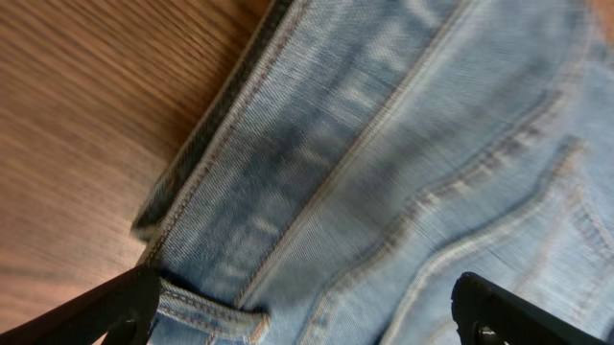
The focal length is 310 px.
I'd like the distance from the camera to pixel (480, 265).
About 17.3 cm.

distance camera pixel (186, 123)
About 12.3 cm.

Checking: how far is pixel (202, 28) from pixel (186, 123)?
About 3.6 cm.

